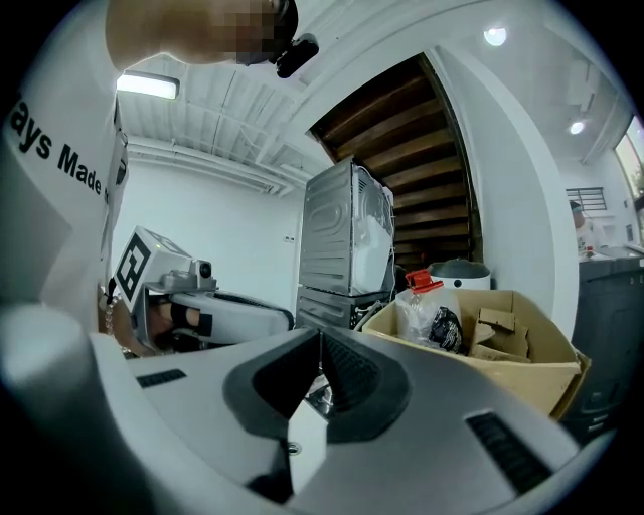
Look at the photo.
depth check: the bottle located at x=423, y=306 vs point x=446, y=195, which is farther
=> Point x=446, y=195 is the more distant one.
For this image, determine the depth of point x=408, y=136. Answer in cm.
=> Close to 110.8 centimetres.
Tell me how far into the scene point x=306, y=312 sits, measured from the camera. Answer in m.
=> Somewhere near 1.015 metres.
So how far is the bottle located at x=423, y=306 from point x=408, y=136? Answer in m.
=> Around 1.513 metres, point to point.
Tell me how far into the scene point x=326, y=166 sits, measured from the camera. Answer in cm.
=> That's 185.8 centimetres.
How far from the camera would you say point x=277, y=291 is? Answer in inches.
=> 100.1 inches.
